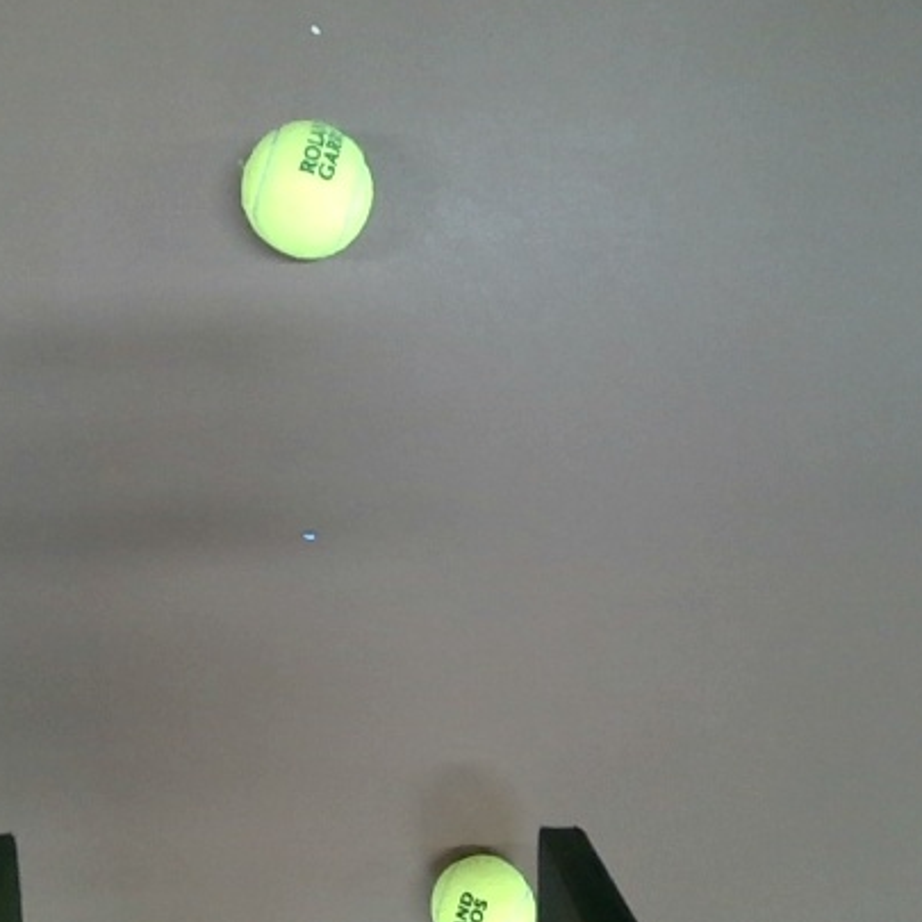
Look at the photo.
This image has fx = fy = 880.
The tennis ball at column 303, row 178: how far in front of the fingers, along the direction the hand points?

29.2 centimetres

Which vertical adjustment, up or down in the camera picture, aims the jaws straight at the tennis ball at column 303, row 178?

up

